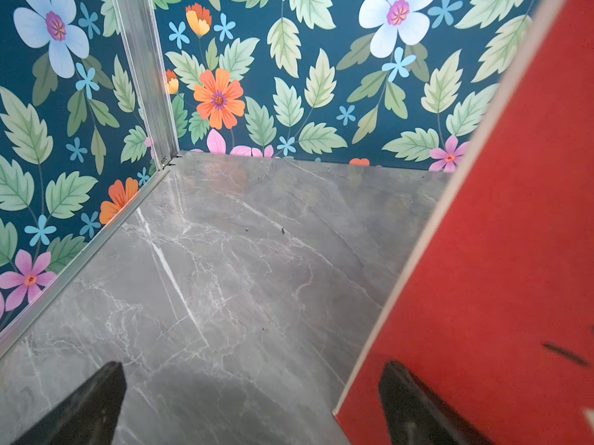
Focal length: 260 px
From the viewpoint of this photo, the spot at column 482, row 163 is 7.5 centimeters away.
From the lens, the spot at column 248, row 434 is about 15.2 centimeters away.
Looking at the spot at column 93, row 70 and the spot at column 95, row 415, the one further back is the spot at column 93, row 70.
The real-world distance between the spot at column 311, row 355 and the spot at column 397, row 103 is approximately 36.4 centimeters.
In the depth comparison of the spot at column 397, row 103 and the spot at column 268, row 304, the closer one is the spot at column 268, row 304.
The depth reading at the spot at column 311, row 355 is 19.3 centimeters.
